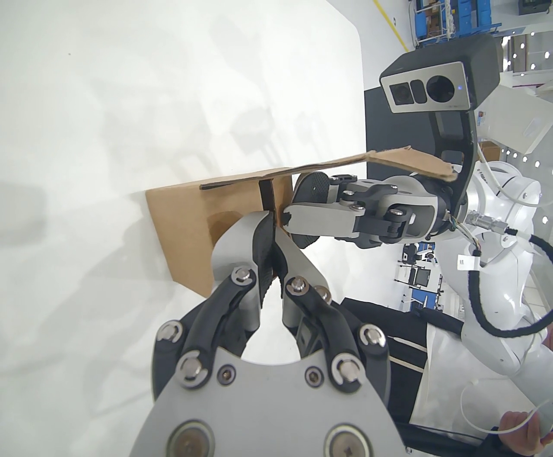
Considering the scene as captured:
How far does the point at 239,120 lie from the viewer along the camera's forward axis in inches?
8.60

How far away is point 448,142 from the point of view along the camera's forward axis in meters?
0.162

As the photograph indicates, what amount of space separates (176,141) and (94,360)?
0.180m

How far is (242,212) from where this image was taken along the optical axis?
12.8 centimetres

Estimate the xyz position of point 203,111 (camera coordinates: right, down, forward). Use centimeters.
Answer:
(-6.1, -11.1, 18.7)

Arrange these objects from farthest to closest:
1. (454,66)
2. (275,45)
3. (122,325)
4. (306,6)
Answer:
(306,6) > (275,45) > (122,325) > (454,66)

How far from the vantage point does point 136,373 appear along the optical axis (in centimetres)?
16.4

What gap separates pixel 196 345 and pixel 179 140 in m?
0.168

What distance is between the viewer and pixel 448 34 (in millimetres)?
4364

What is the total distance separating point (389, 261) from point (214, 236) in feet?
18.013

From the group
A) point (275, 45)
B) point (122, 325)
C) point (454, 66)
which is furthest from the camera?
point (275, 45)

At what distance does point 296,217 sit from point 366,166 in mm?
471

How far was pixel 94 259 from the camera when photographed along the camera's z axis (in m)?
0.138

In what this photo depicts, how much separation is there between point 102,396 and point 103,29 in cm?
26.4

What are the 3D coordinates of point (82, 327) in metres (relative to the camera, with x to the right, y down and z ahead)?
(-0.130, 0.066, 0.135)

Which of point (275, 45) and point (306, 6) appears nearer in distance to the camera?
point (275, 45)

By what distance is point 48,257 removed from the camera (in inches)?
4.71

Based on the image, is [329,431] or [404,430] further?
[404,430]

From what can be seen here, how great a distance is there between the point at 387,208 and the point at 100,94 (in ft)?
0.701

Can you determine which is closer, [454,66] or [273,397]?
[273,397]

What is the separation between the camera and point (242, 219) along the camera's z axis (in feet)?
0.371

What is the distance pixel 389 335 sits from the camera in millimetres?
684

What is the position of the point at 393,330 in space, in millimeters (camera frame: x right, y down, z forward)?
(424, 339, 688)
